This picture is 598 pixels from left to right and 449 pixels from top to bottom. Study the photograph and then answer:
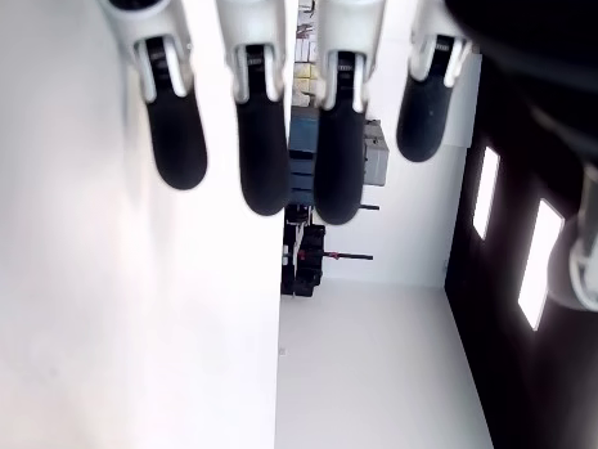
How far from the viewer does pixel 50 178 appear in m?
0.108

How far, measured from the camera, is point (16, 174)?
95 mm

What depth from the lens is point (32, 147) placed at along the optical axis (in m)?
0.099

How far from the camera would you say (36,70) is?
0.094m

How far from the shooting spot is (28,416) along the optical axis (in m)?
0.105

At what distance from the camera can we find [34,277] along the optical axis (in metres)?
0.106

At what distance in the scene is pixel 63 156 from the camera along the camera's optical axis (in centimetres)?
11.2

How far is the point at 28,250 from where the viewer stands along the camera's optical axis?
103 mm

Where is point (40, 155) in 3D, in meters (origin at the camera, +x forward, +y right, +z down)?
(0.102, -0.055, -0.015)

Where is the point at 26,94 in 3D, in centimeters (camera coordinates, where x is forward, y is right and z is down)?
(9.3, -5.4, -2.7)

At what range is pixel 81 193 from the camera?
123mm
